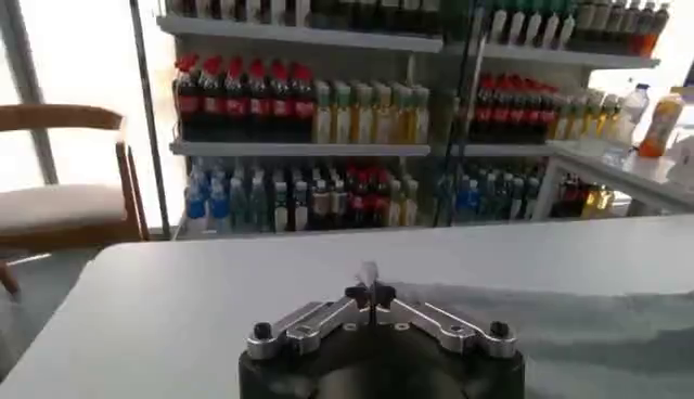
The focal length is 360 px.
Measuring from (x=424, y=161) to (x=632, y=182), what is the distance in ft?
2.118

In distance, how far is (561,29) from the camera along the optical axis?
1.322 m

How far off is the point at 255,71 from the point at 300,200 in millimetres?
459

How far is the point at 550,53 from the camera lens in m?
1.319

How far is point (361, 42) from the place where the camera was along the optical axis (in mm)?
1135

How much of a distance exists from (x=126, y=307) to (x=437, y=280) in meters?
0.340

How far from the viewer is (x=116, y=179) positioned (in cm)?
172.2

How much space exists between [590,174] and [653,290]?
80.7 cm

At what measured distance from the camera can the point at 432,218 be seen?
1.368 meters

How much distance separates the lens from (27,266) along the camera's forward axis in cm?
161.5

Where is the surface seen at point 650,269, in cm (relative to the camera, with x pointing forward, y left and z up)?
(49.6, -42.2, -9.1)

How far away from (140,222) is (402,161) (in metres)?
1.031

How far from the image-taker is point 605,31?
4.489ft

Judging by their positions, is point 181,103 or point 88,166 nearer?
point 181,103

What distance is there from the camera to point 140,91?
158.1cm

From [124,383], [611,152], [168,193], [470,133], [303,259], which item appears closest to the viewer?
[124,383]

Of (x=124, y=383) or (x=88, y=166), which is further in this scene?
(x=88, y=166)

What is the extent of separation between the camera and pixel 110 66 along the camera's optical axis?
1.521 metres

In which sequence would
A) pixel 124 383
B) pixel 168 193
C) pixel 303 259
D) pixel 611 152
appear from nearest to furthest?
pixel 124 383
pixel 303 259
pixel 611 152
pixel 168 193

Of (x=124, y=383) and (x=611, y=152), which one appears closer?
(x=124, y=383)

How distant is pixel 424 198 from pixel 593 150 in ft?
1.894

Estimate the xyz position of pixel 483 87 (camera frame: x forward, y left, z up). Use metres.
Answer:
(1.347, -0.510, 0.441)

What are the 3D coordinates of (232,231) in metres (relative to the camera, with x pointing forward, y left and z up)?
(1.261, 0.407, -0.096)
